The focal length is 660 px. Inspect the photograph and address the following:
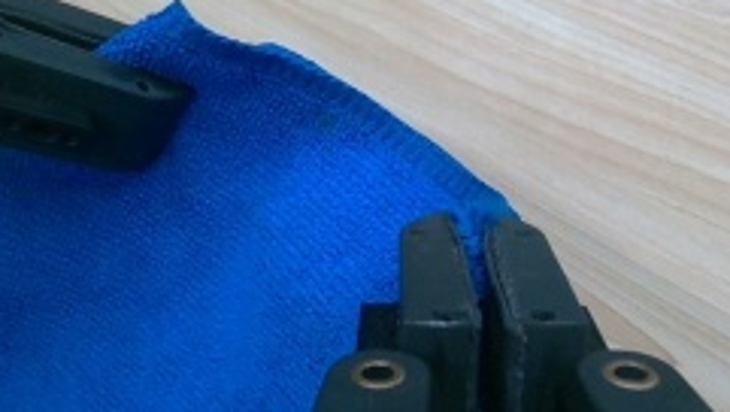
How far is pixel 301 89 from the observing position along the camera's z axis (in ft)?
0.45

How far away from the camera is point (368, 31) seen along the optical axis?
28.8 cm

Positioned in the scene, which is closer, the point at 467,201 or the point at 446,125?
the point at 467,201

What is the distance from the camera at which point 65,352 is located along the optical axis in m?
0.16

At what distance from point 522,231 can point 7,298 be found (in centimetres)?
12.3

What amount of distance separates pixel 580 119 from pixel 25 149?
195 millimetres

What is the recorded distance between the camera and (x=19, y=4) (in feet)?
0.43

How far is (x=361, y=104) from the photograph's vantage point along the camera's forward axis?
0.13 meters

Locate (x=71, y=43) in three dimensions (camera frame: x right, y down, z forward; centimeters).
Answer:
(-5.3, -3.0, 12.5)

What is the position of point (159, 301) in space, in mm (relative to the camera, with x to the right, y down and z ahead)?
(-45, 21, 147)

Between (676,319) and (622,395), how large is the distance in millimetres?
153

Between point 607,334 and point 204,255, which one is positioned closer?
point 204,255

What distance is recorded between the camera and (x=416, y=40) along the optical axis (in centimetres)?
28.2

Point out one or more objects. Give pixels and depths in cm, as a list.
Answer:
- towel (146,304): 14.8 cm

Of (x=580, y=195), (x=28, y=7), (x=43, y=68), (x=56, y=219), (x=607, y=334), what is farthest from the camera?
(x=580, y=195)

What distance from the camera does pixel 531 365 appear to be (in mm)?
74

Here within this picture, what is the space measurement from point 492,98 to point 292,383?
0.17 metres

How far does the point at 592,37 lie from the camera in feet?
0.90
